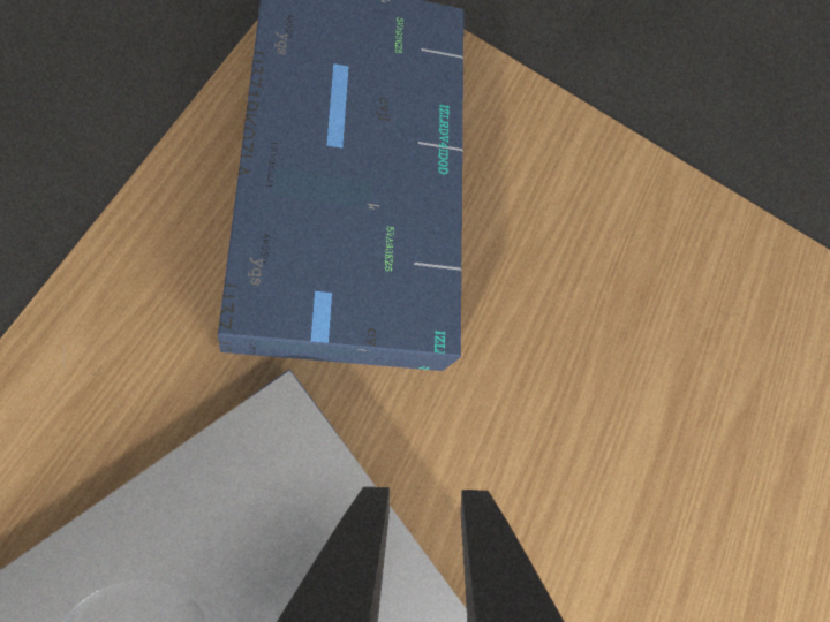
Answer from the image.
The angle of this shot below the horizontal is 68°.
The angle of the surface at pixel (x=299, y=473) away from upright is 90°.
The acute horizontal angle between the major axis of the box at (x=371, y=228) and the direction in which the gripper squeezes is 90°.
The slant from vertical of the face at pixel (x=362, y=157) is 90°.
